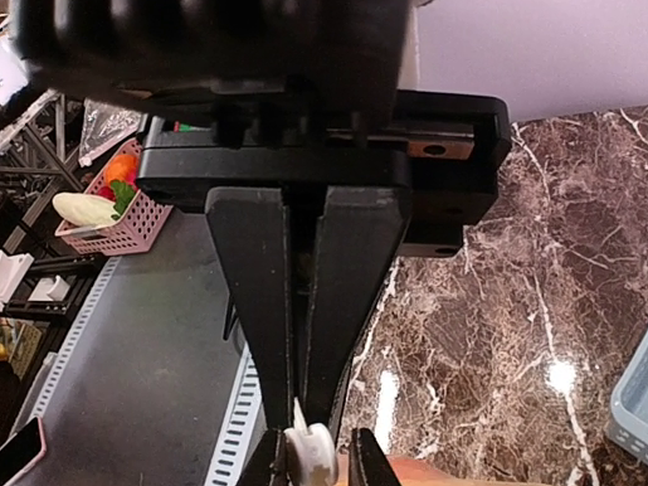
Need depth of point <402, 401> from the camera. About 361 mm.
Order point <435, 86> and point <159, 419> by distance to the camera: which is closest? Point <159, 419>, by the look of it.
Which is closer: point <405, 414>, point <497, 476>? The nearer one is point <497, 476>.
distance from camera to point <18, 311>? Point <18, 311> sits about 701 mm away.
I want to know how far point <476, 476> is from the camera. About 291 mm.
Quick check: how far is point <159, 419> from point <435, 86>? It comes to 568 mm.
